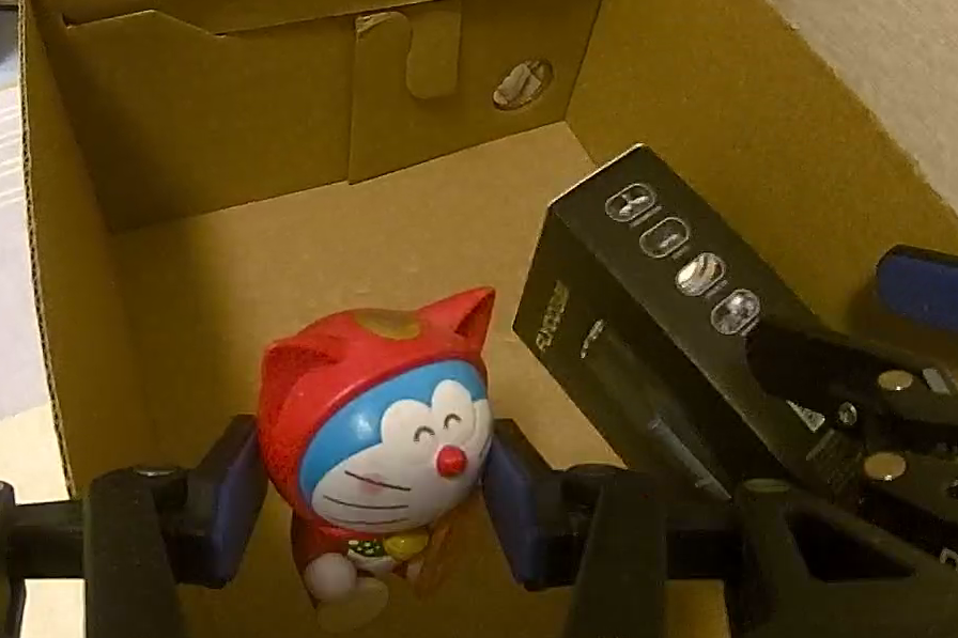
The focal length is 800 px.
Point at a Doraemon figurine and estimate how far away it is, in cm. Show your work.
Pixel: (373, 403)
Opposite edges: (271, 479), (490, 442)
Size in pixels = sqrt((490 - 271)^2 + (479 - 442)^2) = 222 px
Real size ≈ 3.9 cm
Depth = focal length * real size / size in pixels = 800 * 3.9 / 222 = 14.1 cm
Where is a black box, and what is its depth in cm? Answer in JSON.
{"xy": [640, 301], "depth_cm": 21.5}
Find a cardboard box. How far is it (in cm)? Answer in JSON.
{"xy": [266, 128], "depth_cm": 28.8}
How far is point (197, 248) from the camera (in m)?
0.31
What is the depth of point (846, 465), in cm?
18.1
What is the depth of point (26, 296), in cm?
29.1
